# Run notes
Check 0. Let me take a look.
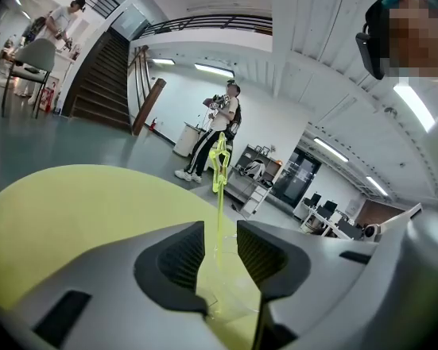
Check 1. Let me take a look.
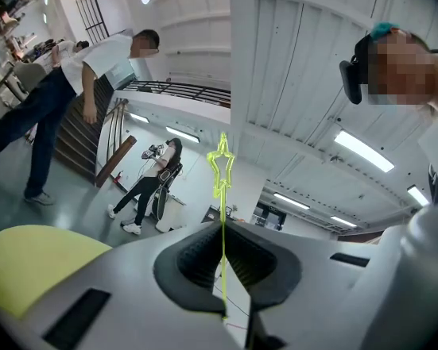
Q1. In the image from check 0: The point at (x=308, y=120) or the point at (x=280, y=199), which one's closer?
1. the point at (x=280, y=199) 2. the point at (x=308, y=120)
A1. 2.

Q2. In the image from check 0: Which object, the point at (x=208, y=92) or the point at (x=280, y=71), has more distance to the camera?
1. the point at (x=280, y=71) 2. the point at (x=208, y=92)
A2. 2.

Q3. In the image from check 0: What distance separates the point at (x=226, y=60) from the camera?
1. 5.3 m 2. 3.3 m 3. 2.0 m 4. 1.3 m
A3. 3.

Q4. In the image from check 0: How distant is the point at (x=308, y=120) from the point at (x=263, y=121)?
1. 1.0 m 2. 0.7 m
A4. 1.

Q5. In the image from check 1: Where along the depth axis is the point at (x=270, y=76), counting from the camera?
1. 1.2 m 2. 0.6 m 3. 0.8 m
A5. 1.

